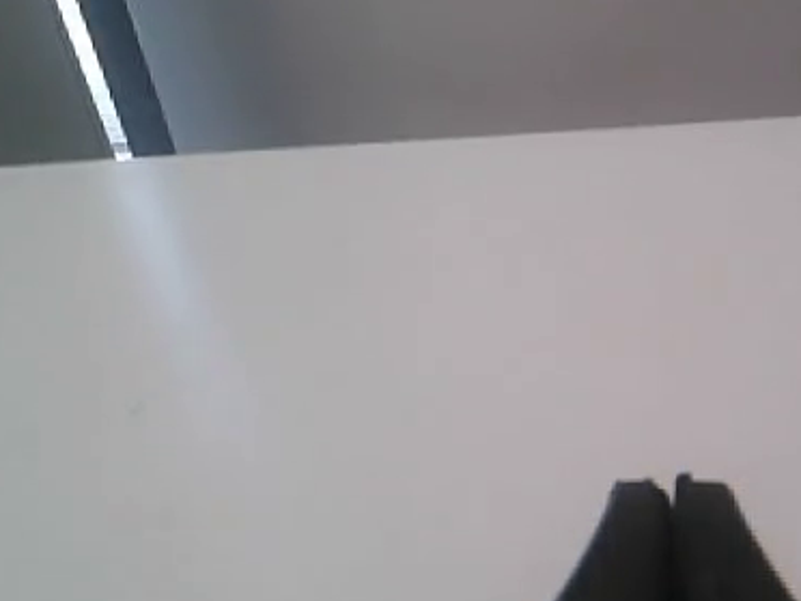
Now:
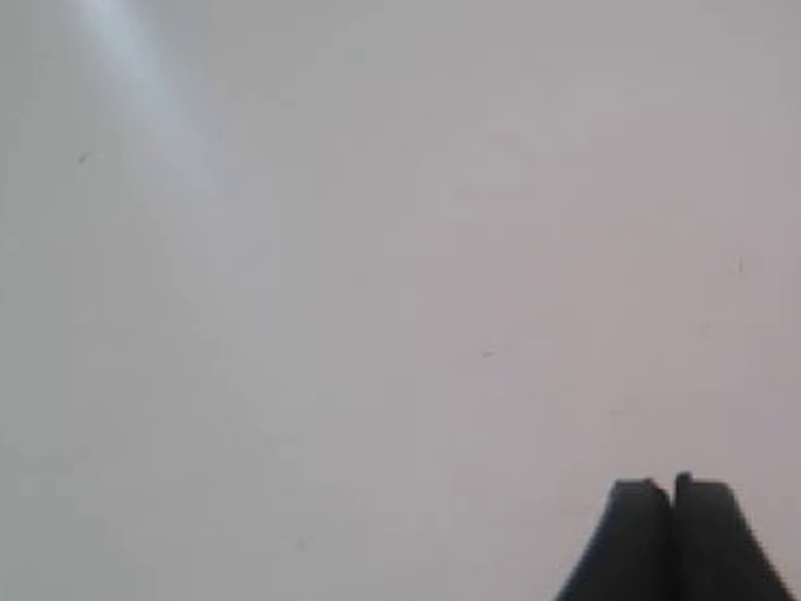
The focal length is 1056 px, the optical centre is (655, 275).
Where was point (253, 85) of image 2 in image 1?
[309, 363]
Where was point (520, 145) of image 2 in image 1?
[550, 442]
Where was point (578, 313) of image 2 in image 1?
out of view
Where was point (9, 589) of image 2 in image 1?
out of view
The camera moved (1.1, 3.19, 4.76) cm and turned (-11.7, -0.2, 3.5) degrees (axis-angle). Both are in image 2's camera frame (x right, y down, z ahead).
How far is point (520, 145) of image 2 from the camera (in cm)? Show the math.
In image 1: (550, 442)
Lens distortion: small
Without the rotation = (550, 442) rotated by (11.7, 0.2, -3.5) degrees = (559, 231)
Parallax in y = 231 - 145 = 86 px
Pixels from centre = 231 - 275 = -44 px
Depth = (focal length × move down - pixels from centre × move ahead) / parallax = (1056 × 3.19 - (-44) × 4.76) / 86 = (3368.64 - (-209.44)) / 86 = 3578.08 / 86 = 41.6 cm
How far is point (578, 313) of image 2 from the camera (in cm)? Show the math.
In image 1: out of view, so can't triangulate
Estimated depth ≈ 34.4 cm
